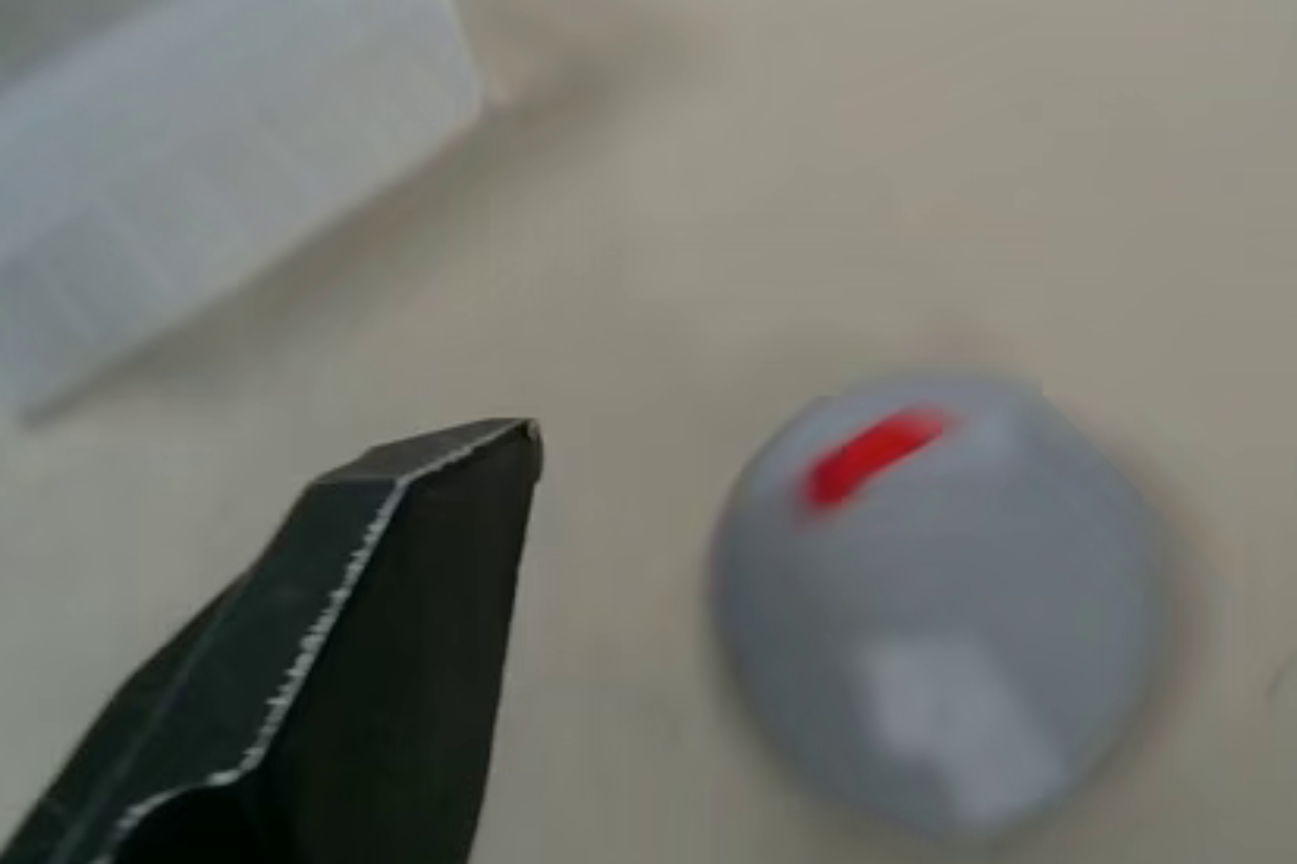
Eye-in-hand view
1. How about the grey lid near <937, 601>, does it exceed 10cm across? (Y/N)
N
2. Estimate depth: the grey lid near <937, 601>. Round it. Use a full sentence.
In camera coordinates, the grey lid near <937, 601> has a depth of 16cm.
